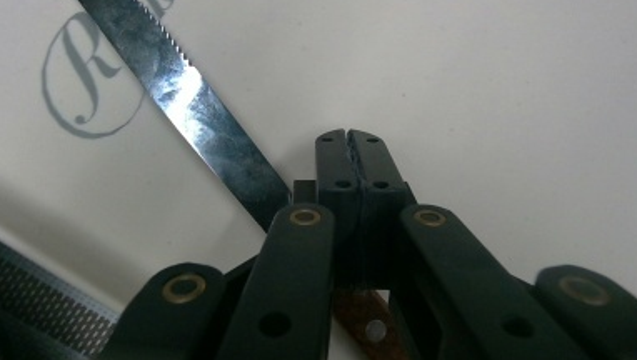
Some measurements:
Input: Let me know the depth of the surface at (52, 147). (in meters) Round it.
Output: 0.10 m
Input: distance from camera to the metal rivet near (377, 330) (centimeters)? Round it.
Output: 9 cm
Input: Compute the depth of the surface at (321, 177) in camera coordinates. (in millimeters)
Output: 84 mm
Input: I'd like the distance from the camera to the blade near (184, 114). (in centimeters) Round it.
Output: 11 cm
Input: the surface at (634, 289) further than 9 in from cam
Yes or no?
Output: no
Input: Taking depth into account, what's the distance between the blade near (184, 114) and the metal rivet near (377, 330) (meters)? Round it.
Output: 0.08 m
